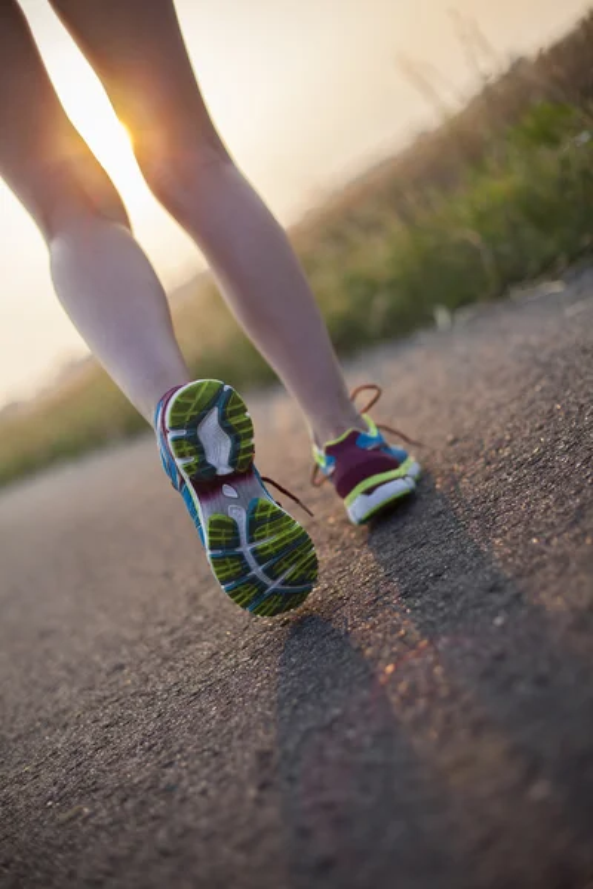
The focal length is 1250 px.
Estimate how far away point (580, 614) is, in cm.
100.8
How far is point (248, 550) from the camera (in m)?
1.198
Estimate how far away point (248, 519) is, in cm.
120.2
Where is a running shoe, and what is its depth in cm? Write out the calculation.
Position in the image: (232, 498)
Opposite edges: (181, 385), (285, 611)
Apparent size = sqrt((285 - 181)^2 + (611 - 385)^2) = 249 px
Real size: about 24.0 cm
Distance = focal length * real size / apparent size = 1250 * 24.0 / 249 = 120.5 cm
